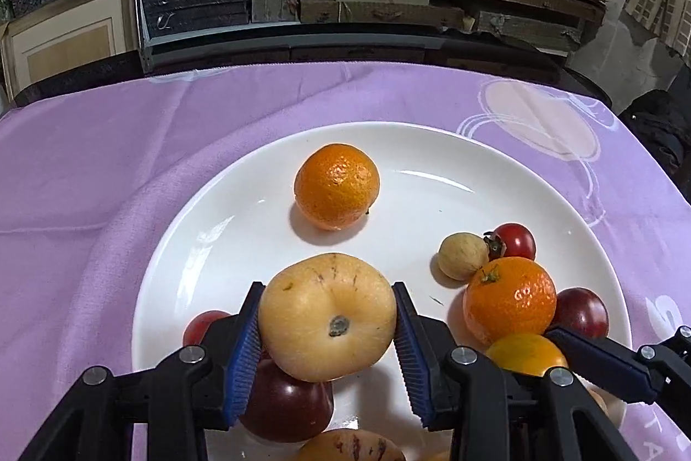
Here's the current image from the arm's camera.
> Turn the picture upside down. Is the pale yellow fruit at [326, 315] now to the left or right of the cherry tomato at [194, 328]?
left
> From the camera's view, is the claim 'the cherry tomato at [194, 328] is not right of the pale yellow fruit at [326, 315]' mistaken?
no
